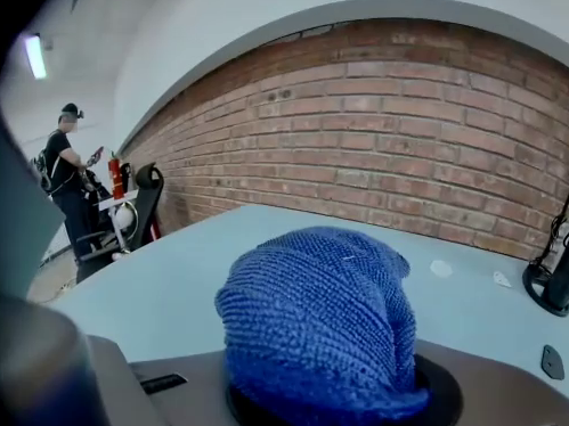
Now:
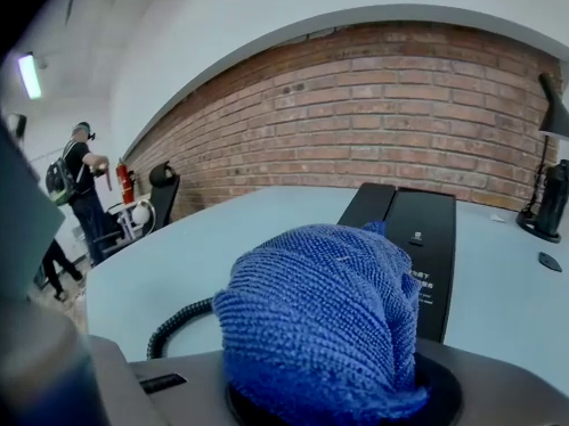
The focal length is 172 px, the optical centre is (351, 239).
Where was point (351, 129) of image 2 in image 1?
[339, 148]
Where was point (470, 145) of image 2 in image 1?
[480, 179]
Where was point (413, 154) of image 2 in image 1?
[410, 184]
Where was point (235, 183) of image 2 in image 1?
[216, 195]
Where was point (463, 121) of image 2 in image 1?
[475, 149]
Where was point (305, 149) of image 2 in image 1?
[286, 167]
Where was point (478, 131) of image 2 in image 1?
[492, 163]
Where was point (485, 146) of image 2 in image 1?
[498, 182]
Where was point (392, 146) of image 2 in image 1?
[386, 173]
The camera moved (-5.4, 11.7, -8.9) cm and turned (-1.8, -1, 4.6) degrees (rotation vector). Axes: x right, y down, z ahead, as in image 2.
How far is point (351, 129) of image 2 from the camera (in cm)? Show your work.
In image 1: (339, 148)
Lens distortion: too large to triangulate
Depth ≈ 59.1 cm
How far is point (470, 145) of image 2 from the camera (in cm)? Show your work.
In image 1: (480, 179)
Lens distortion: too large to triangulate
Depth ≈ 49.5 cm
